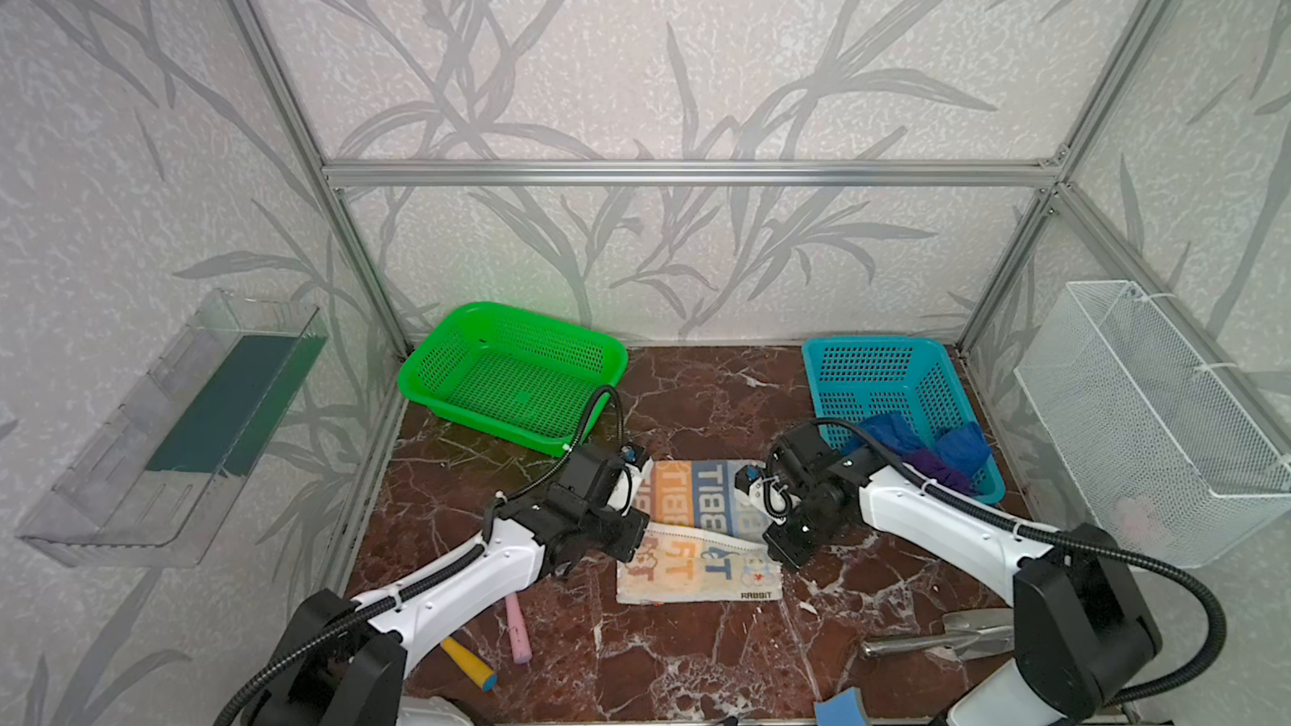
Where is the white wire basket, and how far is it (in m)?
(1193, 481), 0.617 m
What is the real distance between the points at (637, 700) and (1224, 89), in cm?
106.8
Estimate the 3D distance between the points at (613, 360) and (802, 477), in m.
0.497
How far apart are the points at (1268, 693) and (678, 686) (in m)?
0.682
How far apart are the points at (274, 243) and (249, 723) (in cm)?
70.5
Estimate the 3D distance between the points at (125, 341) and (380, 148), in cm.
47.9
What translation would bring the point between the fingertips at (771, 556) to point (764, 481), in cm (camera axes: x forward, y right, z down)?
-6.8, -2.3, -12.0
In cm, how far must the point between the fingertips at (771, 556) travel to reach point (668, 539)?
15.4
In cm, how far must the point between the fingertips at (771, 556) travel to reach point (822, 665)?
16.2
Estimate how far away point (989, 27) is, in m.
0.828
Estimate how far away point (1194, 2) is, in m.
0.756
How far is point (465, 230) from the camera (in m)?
1.071
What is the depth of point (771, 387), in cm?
117.7
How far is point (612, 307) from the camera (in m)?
1.208
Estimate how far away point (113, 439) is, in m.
0.621
